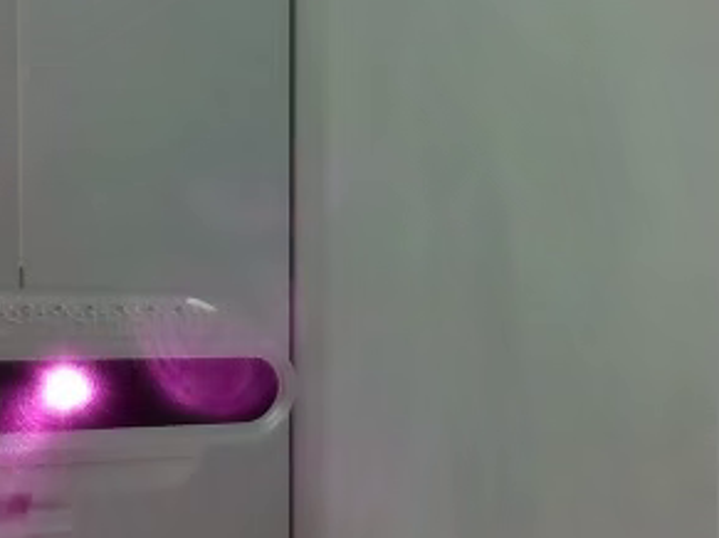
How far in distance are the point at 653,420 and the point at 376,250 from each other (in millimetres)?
664

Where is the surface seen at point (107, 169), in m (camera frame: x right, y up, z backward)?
(-0.342, 0.136, -2.039)

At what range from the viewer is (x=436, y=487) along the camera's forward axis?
5.299ft

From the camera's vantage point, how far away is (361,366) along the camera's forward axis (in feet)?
6.053

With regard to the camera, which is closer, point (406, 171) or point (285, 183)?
point (406, 171)

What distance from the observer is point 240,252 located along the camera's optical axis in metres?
2.091

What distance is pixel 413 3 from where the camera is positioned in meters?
1.664

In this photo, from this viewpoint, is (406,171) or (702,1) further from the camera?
(406,171)

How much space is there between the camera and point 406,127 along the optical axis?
1693mm

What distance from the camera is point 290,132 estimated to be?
2.092 m

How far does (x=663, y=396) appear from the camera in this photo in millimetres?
1158

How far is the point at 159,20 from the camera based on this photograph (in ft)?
6.670

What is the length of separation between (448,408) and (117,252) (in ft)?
2.166

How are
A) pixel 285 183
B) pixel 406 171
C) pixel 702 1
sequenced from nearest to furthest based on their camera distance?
pixel 702 1 → pixel 406 171 → pixel 285 183

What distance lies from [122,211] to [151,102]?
0.154 metres

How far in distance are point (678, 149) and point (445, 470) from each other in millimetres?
557

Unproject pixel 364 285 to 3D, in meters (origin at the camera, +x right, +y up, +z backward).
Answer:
(0.006, -0.020, -1.834)

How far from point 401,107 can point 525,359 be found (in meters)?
0.427

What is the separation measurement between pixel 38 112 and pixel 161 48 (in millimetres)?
186

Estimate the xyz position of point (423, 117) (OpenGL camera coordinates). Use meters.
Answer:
(0.071, 0.168, -1.644)

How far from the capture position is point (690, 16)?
1128 mm

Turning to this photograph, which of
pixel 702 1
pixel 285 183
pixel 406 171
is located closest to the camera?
pixel 702 1
